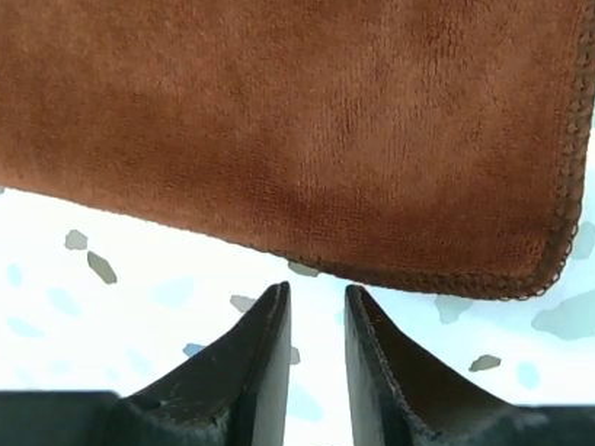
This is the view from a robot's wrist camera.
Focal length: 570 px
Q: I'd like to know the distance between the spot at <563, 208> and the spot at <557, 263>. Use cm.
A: Approximately 1.5 cm
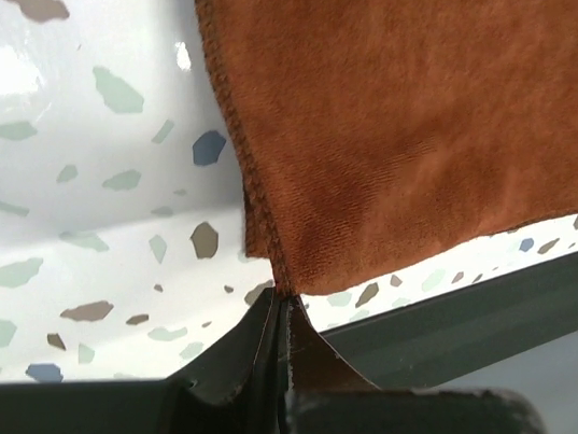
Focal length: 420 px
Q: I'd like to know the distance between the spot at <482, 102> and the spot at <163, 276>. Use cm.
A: Approximately 17.0 cm
